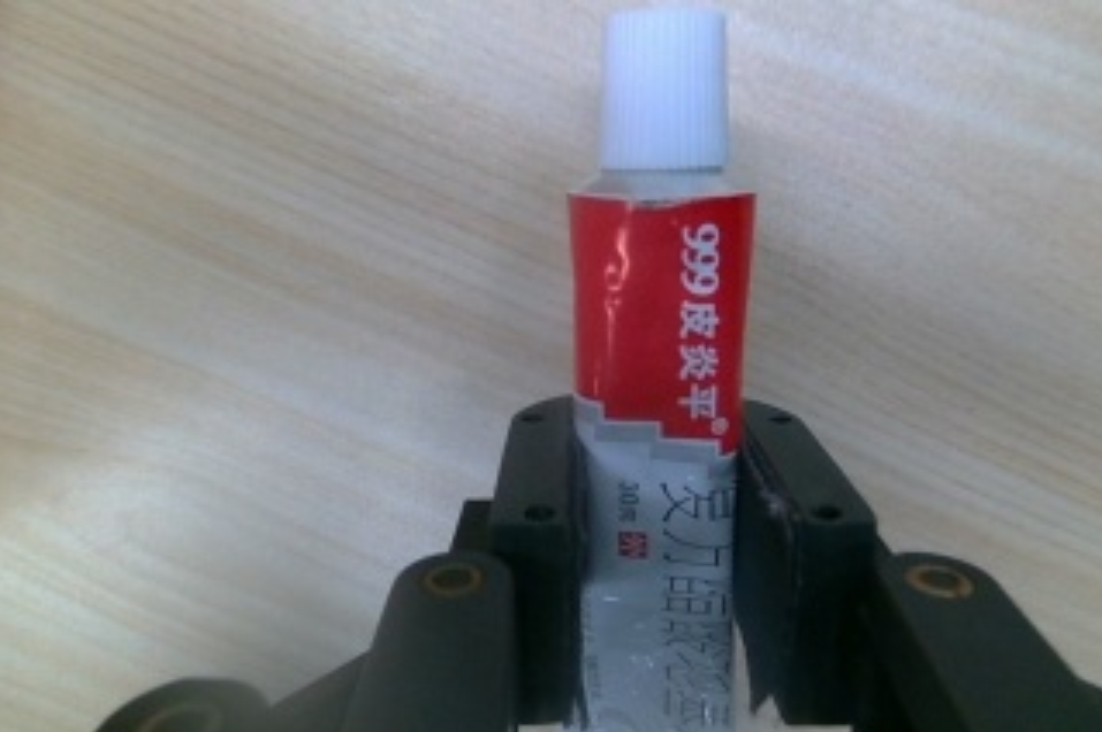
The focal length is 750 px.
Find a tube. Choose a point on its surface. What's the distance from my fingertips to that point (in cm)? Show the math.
Where the fingertips would meet: at (642, 457), depth ~ 11.2 cm
Tube: at (658, 215), depth ~ 7.8 cm
Ahead = object depth - fingertip depth = 7.8 - 11.2 = -3.4 cm
Right of the fingertips ~ -0.1 cm
Down from the fingertips ~ -2.7 cm
Total distance = sqrt(ahead**2 + right**2 + down**2) = sqrt((-3.4)**2 + (-0.1)**2 + (-2.7)**2) = 4.3 cm
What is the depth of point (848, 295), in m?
0.117
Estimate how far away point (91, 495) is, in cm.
13.8
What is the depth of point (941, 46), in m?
0.105
